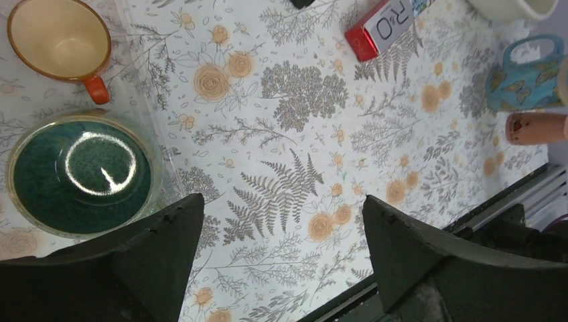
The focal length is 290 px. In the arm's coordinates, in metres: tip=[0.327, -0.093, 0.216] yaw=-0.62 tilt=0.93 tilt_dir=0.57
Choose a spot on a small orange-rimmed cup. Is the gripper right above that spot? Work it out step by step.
Small orange-rimmed cup: pixel (57, 30)
Spot straight below the gripper: (205, 175)
Error right in the image: about -0.123 m
Error up in the image: about 0.120 m
Image right, in the arm's axes = (cos(yaw), sin(yaw)) = (cos(-0.62), sin(-0.62)) = (0.814, -0.581)
Image up, in the arm's axes = (-sin(yaw), cos(yaw)) = (0.581, 0.814)
Move = error right * image right + error up * image up = -0.123 * (0.814, -0.581) + 0.120 * (0.581, 0.814) = (-0.030, 0.169) m
Goal = tip + move = (0.327, -0.093) + (-0.030, 0.169) = (0.297, 0.076) m
Distance to move = sqrt((-0.030)^2 + 0.169^2) = 0.172 m
Lined up (within 0.02 m)? 0.172 >= 0.02, so no
